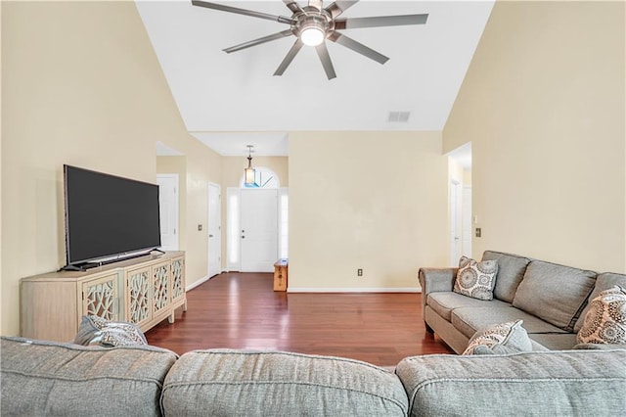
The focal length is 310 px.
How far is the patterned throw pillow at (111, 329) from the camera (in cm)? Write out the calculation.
Opposite edges: (74, 339), (148, 343)
Physical size ≈ 28.4 cm
Size in the image = √((148 − 74)² + (343 − 339)²) = 74 px
Distance from the camera = focal length × physical size ÷ size in the image = 310 × 28.4 ÷ 74 = 119.0 cm
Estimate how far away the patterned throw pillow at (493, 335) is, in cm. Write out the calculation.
Opposite edges: (463, 352), (532, 347)
Physical size ≈ 24.7 cm
Size in the image = √((532 − 463)² + (352 − 347)²) = 69 px
Distance from the camera = focal length × physical size ÷ size in the image = 310 × 24.7 ÷ 69 = 111.0 cm
